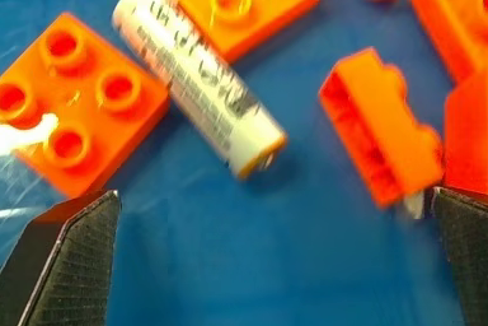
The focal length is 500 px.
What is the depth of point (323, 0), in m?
0.13
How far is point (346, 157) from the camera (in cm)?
11.9
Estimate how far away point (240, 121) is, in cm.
10.8
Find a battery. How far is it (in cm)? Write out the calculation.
Pixel: (210, 92)
Edge pixels: (173, 100), (222, 59)
Apparent size = √((222 - 173)² + (100 - 59)²) = 64 px
Real size ≈ 1.4 cm
Distance from the camera = focal length · real size / apparent size = 500 · 1.4 / 64 = 10.9 cm
